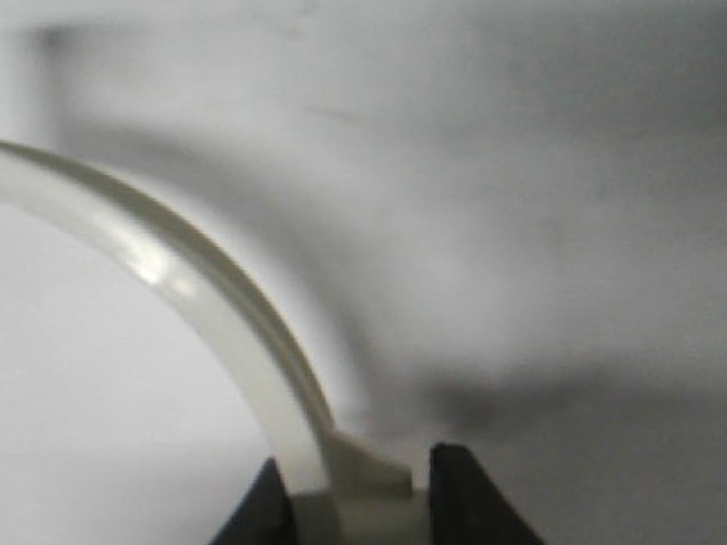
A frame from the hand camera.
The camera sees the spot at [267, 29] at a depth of 13.2 cm.
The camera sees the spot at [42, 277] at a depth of 14.5 cm.
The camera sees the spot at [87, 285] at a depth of 14.4 cm.
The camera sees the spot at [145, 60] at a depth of 13.6 cm.
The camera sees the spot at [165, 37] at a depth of 13.5 cm.
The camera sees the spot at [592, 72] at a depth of 12.5 cm.
